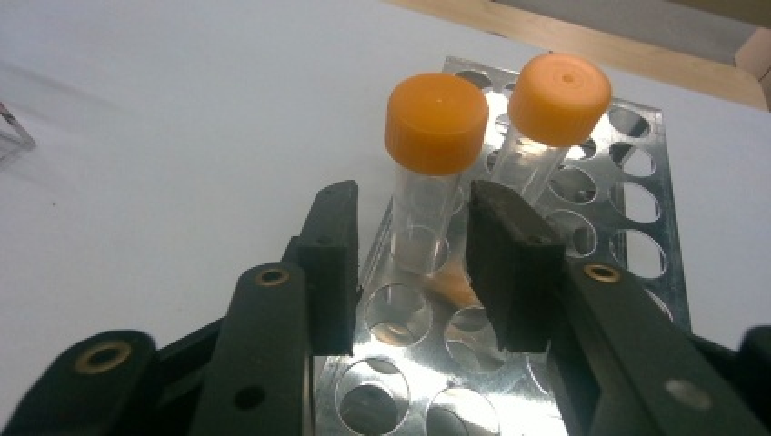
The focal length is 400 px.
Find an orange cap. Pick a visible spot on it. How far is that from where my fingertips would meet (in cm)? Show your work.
Where the fingertips would meet: pixel (416, 240), depth ~ 11.2 cm
Orange cap: pixel (437, 104), depth ~ 7.9 cm
Forward = object depth - fingertip depth = 7.9 - 11.2 = -3.3 cm
Right of the fingertips ~ 0.2 cm
Down from the fingertips ~ -2.9 cm
Total distance = sqrt(forward**2 + right**2 + down**2) = sqrt((-3.3)**2 + 0.2**2 + (-2.9)**2) = 4.4 cm
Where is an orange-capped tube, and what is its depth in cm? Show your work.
Pixel: (560, 95)
Edge pixels: (509, 101), (577, 143)
Size in pixels = sqrt((577 - 509)**2 + (143 - 101)**2) = 80 px
True size ~ 1.8 cm
Distance = focal length * true size / size in pixels = 400 * 1.8 / 80 = 9.0 cm
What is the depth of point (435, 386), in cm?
9.3
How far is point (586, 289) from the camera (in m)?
0.067
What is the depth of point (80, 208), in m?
0.208
